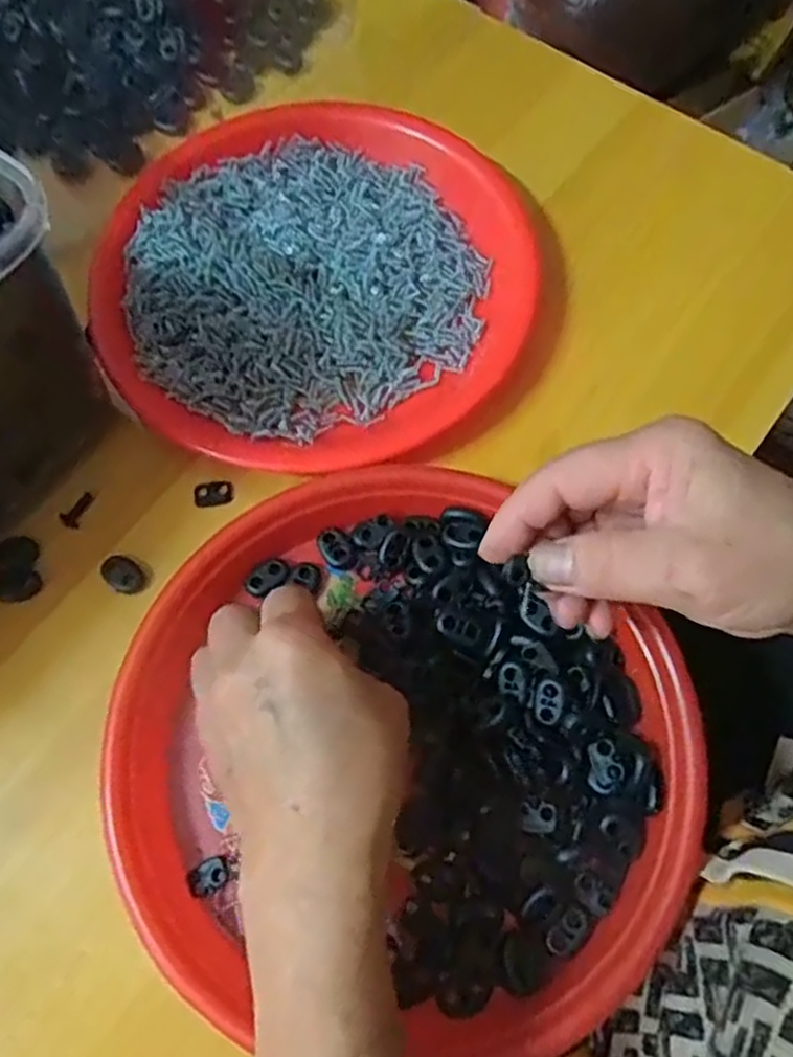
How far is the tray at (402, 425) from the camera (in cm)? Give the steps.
Opposite edges: (89, 287), (542, 287)
Physical span ≈ 23.9 cm
Apparent span = 542 - 89 = 453 px
Focal length ≈ 760 px
Depth = focal length × physical span / apparent span = 760 × 23.9 / 453 = 40.1 cm
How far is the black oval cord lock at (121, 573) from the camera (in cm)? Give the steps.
Opposite edges: (100, 575), (148, 575)
Physical span ≈ 2.3 cm
Apparent span = 148 - 100 = 48 px
Depth = focal length × physical span / apparent span = 760 × 2.3 / 48 = 36.4 cm
